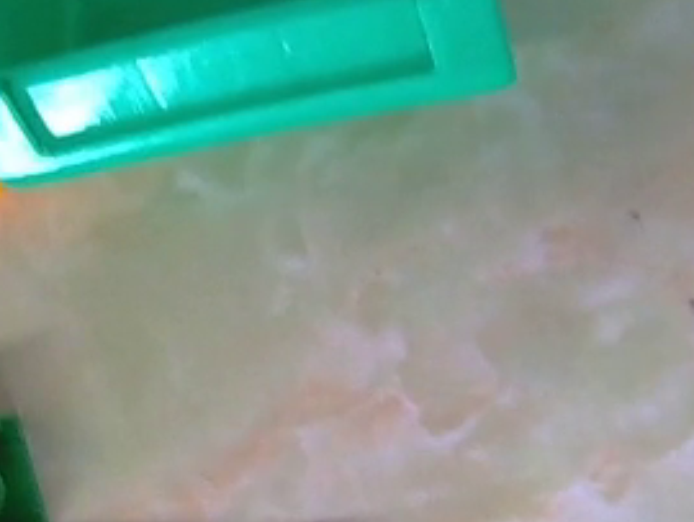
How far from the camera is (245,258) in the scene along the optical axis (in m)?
0.246

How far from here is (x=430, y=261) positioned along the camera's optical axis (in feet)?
0.756

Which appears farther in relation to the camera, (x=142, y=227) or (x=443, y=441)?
(x=142, y=227)

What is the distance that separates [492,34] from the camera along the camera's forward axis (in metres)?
0.191

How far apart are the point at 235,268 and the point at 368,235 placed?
35 mm

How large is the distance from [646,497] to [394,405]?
57 millimetres

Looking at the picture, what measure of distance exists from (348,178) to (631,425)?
84 millimetres

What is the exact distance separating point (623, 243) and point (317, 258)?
0.233ft

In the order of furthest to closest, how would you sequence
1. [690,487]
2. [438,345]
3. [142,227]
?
[142,227], [438,345], [690,487]

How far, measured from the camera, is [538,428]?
0.219 m

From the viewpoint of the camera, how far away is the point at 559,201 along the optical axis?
0.222m

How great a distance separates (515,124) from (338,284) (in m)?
0.055

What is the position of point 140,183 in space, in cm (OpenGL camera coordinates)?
(-5.2, 2.0, -25.8)

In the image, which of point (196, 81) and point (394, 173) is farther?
point (394, 173)

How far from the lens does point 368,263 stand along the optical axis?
0.773 ft

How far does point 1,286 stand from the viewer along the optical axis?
0.269 m

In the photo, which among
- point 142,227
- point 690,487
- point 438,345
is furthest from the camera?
point 142,227

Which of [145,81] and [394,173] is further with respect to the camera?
[394,173]

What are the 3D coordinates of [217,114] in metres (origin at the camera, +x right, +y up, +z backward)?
(-0.027, 0.031, -0.213)

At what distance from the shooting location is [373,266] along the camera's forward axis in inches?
9.26

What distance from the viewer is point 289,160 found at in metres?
0.245

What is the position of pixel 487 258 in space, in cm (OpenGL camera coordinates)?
(3.2, 0.1, -22.6)

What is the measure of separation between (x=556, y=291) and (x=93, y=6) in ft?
0.457
